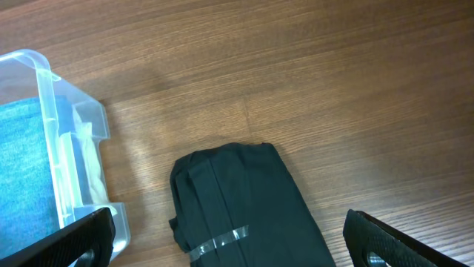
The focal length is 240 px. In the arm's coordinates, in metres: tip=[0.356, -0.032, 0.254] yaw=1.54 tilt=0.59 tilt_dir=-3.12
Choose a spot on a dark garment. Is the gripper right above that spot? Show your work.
Dark garment: pixel (234, 189)
Going straight down, the gripper lands at: (241, 186)
Gap right in the picture ≈ -0.010 m
Gap up in the picture ≈ -0.003 m
Picture right, in the arm's axes = (cos(yaw), sin(yaw)) = (cos(1.54), sin(1.54)) = (0.031, 1.000)
Picture up, in the arm's axes = (-sin(yaw), cos(yaw)) = (-1.000, 0.031)
Move = gap right × picture right + gap up × picture up = -0.010 × (0.031, 1.000) + (-0.003) × (-1.000, 0.031) = (0.003, -0.010) m
Goal = tip + move = (0.356, -0.032) + (0.003, -0.010) = (0.359, -0.042) m
Length of the move = √(0.003² + (-0.010)²) = 0.010 m
Lined up (within 0.02 m)? 0.010 < 0.02, so yes
